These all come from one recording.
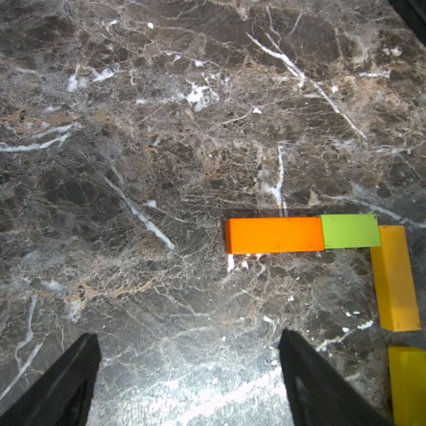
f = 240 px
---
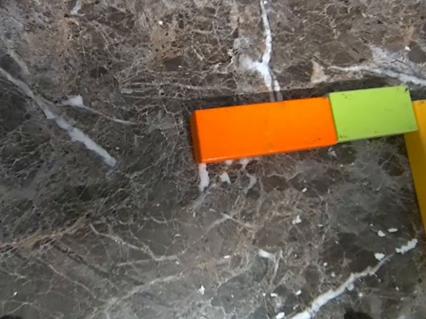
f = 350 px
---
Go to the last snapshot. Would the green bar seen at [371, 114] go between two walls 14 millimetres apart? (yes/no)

no

